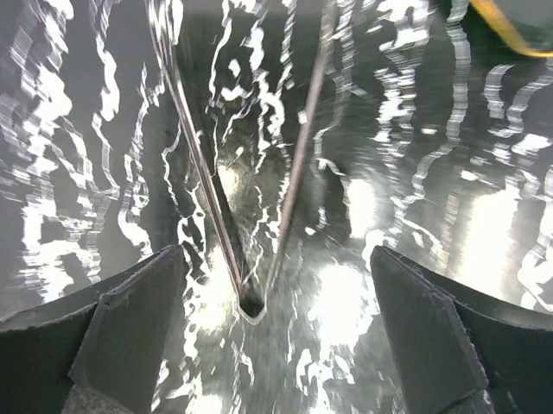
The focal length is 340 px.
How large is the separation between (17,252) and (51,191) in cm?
7.2

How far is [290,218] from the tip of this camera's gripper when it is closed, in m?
0.144

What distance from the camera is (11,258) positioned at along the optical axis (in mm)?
324

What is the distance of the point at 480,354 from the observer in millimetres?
69

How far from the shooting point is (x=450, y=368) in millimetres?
81

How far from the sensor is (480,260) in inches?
11.05

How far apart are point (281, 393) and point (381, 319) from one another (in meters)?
0.118

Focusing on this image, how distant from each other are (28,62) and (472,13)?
37.5 centimetres

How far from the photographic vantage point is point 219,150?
0.291 meters

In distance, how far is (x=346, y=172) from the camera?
28.3cm

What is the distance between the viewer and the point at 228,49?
0.916 feet

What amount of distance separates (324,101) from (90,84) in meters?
0.205

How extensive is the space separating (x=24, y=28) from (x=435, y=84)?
35.3 centimetres

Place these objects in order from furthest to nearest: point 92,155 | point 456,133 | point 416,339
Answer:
point 92,155 > point 456,133 > point 416,339

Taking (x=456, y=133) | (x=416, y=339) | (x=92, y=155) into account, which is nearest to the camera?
(x=416, y=339)

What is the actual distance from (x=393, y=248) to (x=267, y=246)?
0.108m

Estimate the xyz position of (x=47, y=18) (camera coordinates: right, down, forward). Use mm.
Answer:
(-202, -167, 291)

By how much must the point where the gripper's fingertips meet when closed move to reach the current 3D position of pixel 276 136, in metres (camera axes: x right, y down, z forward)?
(-0.001, -0.082, 0.135)

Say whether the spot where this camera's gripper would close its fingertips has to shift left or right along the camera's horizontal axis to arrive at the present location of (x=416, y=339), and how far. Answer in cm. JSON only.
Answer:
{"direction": "right", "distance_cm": 4.3}

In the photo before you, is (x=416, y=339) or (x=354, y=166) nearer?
(x=416, y=339)

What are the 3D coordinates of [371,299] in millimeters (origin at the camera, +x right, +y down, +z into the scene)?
(80, 78, 294)

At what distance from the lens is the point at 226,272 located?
0.304 meters

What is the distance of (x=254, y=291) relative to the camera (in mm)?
304

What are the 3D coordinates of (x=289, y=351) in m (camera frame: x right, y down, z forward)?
(0.009, 0.129, 0.308)

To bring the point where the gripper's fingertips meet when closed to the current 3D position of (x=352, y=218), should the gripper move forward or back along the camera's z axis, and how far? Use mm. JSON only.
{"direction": "forward", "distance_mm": 138}

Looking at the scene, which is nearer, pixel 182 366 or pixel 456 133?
pixel 456 133

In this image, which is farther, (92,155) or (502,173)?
(92,155)
